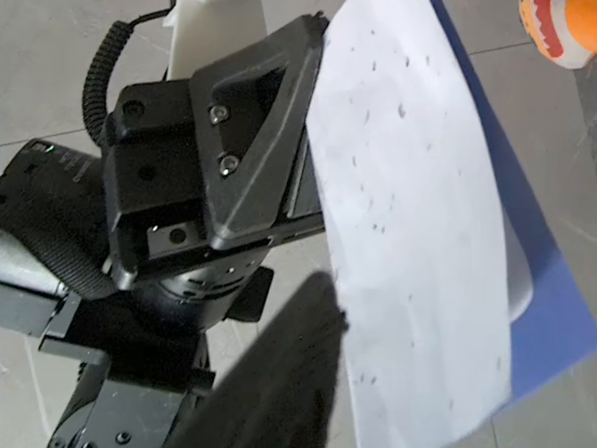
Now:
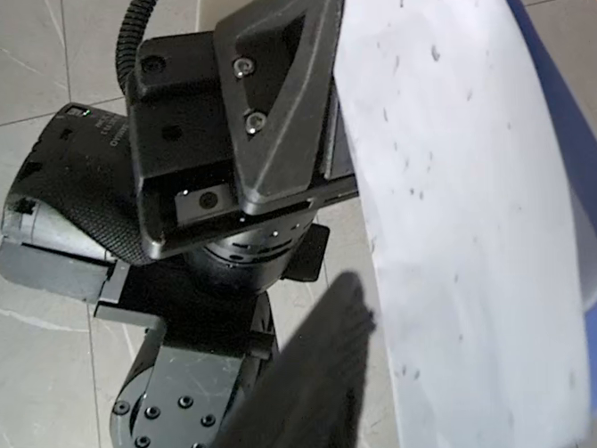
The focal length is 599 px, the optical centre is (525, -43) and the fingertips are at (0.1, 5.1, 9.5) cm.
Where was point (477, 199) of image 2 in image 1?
[431, 233]
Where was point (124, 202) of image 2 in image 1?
[83, 236]
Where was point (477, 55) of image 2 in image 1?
[437, 115]
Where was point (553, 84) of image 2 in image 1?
[496, 138]
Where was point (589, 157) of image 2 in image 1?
[523, 199]
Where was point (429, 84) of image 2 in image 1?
[395, 136]
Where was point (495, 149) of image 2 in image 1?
[448, 191]
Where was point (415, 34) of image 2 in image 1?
[385, 94]
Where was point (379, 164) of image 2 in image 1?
[345, 203]
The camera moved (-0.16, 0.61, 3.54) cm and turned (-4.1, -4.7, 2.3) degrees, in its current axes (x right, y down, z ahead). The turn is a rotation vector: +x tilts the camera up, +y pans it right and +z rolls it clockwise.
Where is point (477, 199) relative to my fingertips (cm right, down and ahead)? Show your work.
Match in image 1: (431, 233)
Lens distortion: small, but non-square pixels can throw off triangulation
Depth by eye: about 11.9 cm
Right of the camera: about -0.9 cm
Down from the camera: about 4.5 cm
Offset = (right, down, depth) - fingertips = (-0.9, 4.5, 11.9) - (0.1, 5.1, 9.5) = (-1.0, -0.6, 2.4) cm
Between the fingers? no
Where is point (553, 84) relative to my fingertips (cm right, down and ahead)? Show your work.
Match in image 1: (496, 138)
Lens distortion: small
With the camera's turn undone = (496, 138) rotated by (4.1, 4.7, -2.3) degrees = (552, 92)
Shift in y = 92 - 84 = 8 px, too small to triangulate
Depth by eye: about 11.3 cm
Right of the camera: about 0.5 cm
Down from the camera: about 2.2 cm
Offset = (right, down, depth) - fingertips = (0.5, 2.2, 11.3) - (0.1, 5.1, 9.5) = (0.4, -2.9, 1.8) cm
Between the fingers? no
